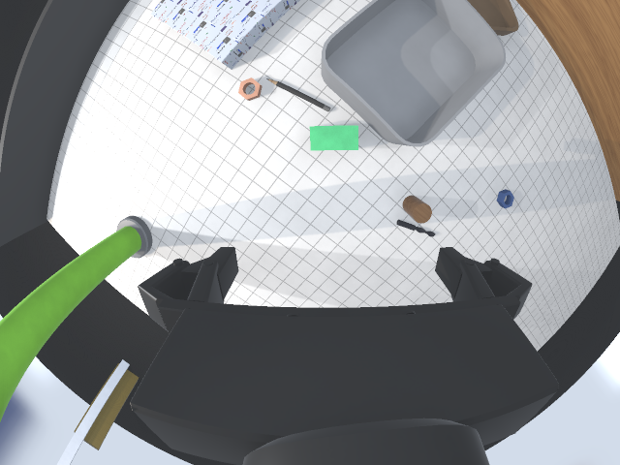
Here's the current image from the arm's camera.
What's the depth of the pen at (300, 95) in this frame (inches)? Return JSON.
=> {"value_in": 14.4}
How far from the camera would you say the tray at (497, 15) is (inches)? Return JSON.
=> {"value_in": 11.1}
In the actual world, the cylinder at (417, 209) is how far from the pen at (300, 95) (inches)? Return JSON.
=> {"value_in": 10.0}
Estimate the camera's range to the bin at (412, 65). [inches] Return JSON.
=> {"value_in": 13.5}
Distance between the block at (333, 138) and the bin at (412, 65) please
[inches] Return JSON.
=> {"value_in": 7.5}
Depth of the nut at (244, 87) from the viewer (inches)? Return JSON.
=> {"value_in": 14.2}
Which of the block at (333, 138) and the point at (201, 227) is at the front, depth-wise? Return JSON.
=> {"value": "block at (333, 138)"}
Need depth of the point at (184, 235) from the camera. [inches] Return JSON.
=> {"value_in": 18.4}
